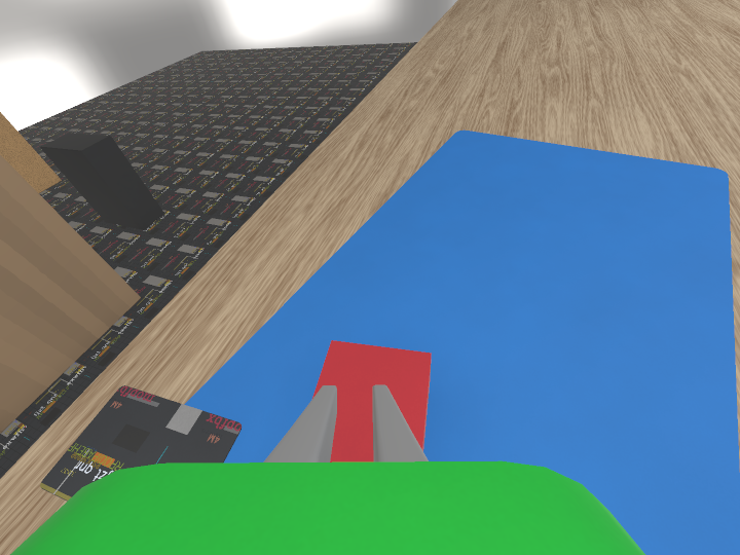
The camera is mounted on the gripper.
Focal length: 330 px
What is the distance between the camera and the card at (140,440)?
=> 16.9 cm.
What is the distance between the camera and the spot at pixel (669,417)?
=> 15.0 cm.
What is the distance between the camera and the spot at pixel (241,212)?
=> 178.8 cm.
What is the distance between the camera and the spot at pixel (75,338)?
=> 120.4 cm.
